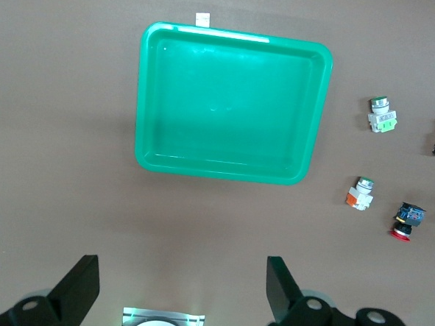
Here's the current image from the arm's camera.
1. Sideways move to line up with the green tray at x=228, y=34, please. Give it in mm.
Right 54 mm
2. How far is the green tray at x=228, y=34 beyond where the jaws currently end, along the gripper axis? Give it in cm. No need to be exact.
33 cm
